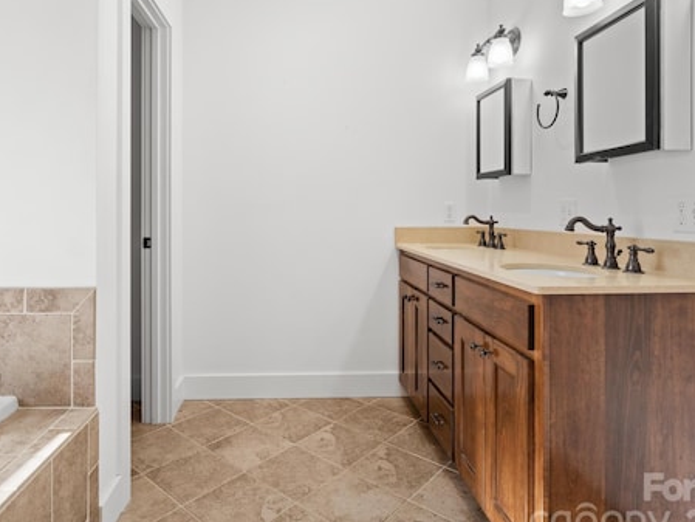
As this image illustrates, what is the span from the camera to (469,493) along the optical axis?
202 centimetres

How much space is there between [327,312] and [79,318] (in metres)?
1.64

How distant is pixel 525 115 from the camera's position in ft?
8.15

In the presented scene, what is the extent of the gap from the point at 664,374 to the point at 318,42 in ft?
7.74

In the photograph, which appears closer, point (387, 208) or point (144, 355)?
point (144, 355)

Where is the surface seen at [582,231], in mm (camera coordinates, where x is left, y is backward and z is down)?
(-950, -2102, -124)

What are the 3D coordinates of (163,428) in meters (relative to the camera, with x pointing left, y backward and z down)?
(0.92, -2.47, 0.83)

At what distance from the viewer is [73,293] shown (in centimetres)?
148

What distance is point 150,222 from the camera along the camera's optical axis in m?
2.46

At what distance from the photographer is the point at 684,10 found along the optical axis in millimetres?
1541

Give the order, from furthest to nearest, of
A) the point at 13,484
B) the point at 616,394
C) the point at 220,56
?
the point at 220,56 → the point at 616,394 → the point at 13,484

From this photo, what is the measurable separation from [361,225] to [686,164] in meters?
1.66

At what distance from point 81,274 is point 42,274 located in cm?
12

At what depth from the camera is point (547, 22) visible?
2.32 m

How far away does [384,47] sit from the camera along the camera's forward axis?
289 centimetres

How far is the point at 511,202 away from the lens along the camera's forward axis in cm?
271

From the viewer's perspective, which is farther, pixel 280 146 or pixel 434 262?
pixel 280 146

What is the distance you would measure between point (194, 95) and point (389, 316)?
1.72 metres

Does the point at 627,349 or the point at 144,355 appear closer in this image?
the point at 627,349

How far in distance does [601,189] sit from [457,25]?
1506mm

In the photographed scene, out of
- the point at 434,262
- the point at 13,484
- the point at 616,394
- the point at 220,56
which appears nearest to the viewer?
the point at 13,484

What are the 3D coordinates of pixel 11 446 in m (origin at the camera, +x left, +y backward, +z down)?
(0.87, -1.25, 0.48)

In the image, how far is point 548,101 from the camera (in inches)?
91.7
